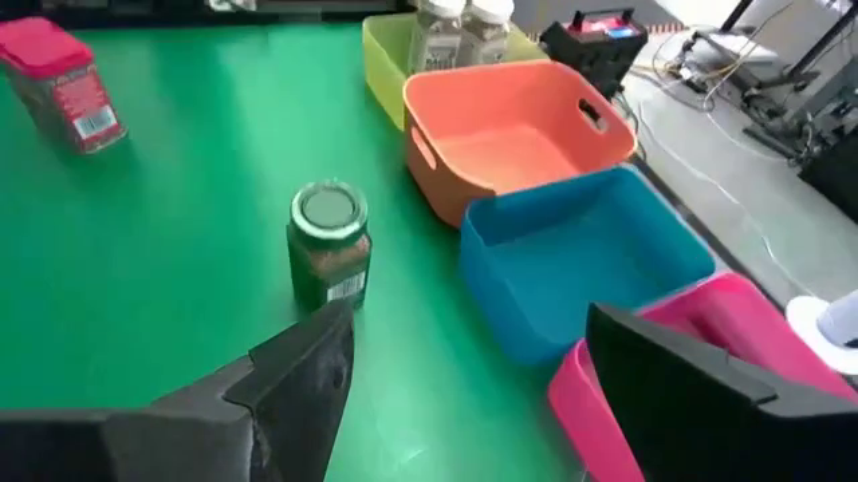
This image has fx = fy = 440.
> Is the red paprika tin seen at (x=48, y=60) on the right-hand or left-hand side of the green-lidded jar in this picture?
Left.
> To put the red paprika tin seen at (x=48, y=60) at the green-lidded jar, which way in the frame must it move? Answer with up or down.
Down.
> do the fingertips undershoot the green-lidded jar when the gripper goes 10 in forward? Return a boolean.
False
